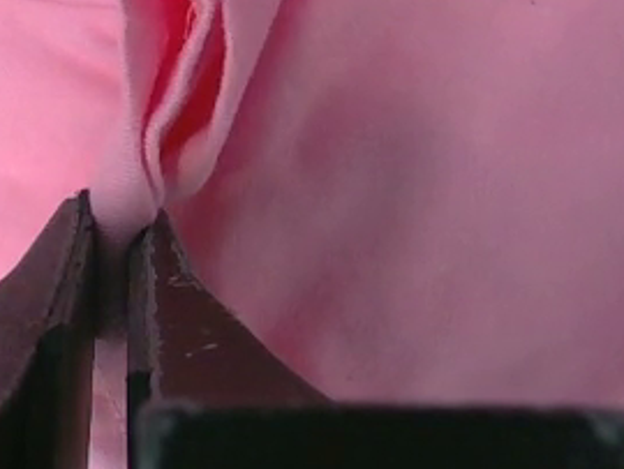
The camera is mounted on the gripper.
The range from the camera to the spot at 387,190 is 18 cm.
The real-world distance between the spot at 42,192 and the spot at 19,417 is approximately 14 cm.
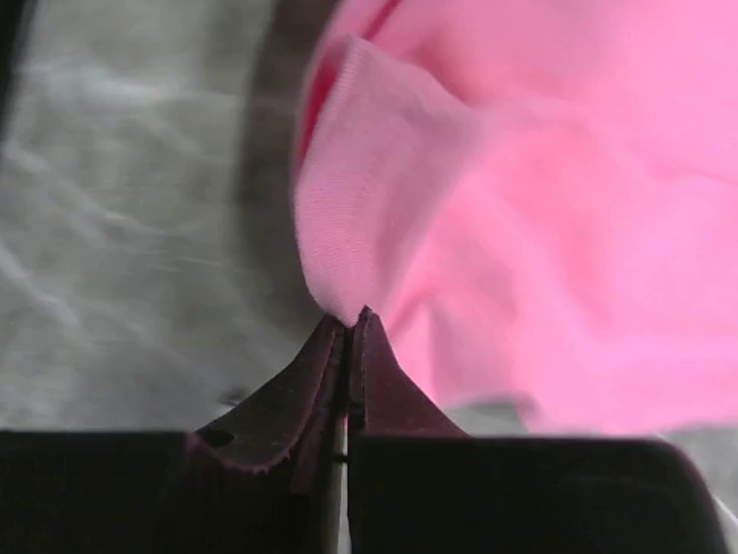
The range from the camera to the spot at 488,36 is 15 cm.
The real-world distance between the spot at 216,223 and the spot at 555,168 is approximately 9 cm.
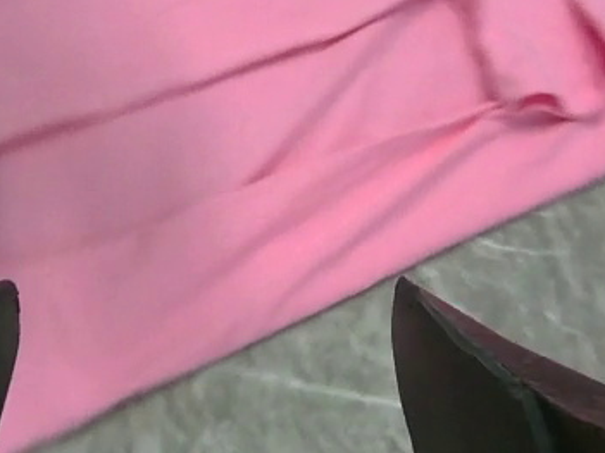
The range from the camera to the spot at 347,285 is 38 cm.
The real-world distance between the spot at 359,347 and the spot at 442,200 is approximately 10 cm.
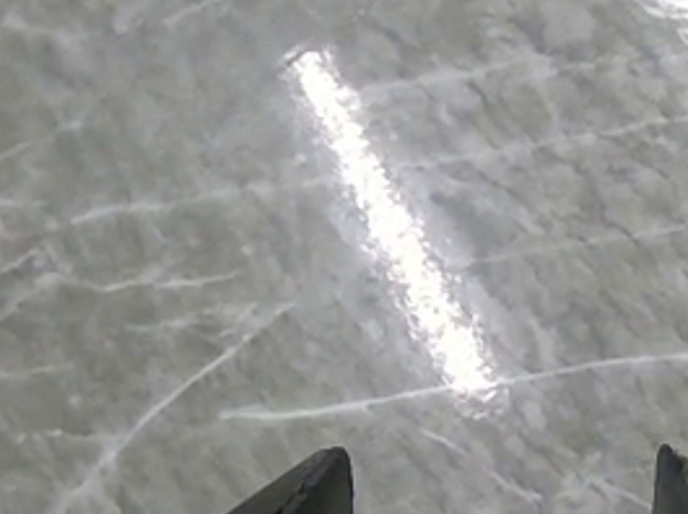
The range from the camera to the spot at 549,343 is 32 cm.
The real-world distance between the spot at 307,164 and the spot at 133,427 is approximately 11 cm.
